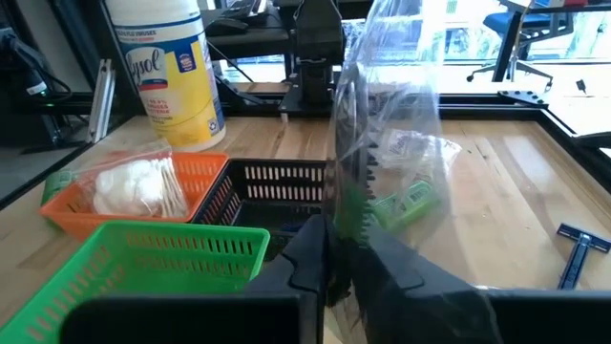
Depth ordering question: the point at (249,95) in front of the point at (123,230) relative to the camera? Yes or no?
no
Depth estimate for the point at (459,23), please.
2.914 metres
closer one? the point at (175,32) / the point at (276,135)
the point at (175,32)
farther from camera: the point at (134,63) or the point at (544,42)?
the point at (544,42)
